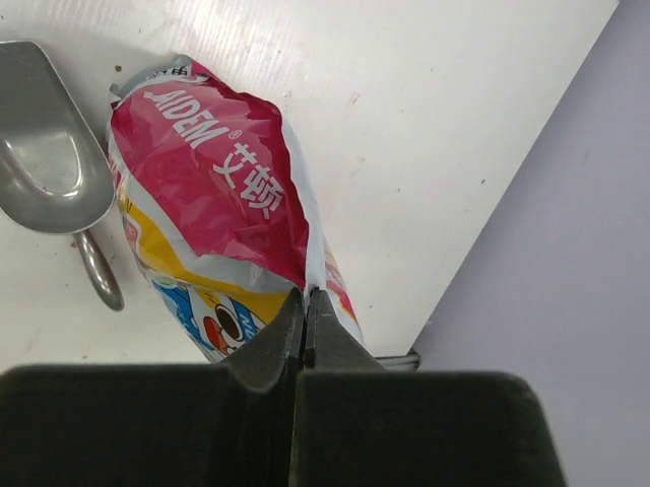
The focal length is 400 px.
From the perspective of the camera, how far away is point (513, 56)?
1.807 ft

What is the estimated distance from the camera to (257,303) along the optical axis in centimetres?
16.8

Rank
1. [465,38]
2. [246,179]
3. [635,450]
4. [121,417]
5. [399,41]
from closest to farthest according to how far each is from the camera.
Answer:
[121,417], [246,179], [399,41], [465,38], [635,450]

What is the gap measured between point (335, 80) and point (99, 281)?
1.015ft

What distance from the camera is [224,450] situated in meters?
0.040

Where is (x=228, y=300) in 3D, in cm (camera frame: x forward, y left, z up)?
(17.9, 4.5, -2.4)

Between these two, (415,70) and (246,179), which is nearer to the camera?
(246,179)

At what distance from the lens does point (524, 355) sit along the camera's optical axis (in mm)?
695

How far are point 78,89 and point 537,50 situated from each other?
0.589 meters

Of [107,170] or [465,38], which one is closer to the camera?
[107,170]

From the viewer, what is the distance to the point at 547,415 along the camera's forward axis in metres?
0.654

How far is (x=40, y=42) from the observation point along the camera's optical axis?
28.5 cm

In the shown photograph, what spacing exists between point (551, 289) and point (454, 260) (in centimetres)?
16.8

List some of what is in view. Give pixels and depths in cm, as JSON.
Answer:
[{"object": "bag", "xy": [217, 192], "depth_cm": 18.5}, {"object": "scoop", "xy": [49, 152], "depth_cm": 31.0}]

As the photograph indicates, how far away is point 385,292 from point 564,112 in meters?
0.437

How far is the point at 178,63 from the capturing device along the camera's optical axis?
0.329m

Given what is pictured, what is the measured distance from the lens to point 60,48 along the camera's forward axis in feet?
0.960

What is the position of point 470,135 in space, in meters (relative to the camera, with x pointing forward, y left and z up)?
(0.586, -0.212, 0.167)
